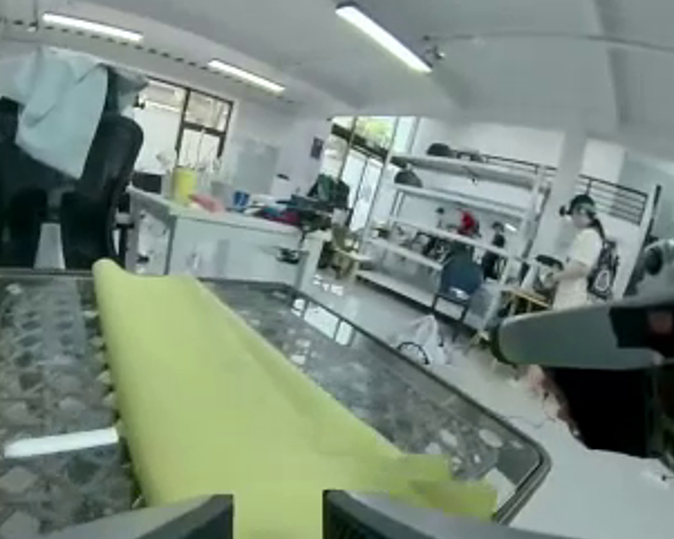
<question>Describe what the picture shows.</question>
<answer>A yellow-green cloth lies across a dark patterned glass-topped table in a bright workroom, with a draped office chair, a cluttered desk, white shelves and a person wearing a headset in the background.</answer>
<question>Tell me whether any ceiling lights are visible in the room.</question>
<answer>Yes, there are long lights on the ceiling.</answer>
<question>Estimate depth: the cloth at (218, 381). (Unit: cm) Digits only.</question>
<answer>29.3</answer>
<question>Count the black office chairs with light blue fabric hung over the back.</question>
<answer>Just one.</answer>
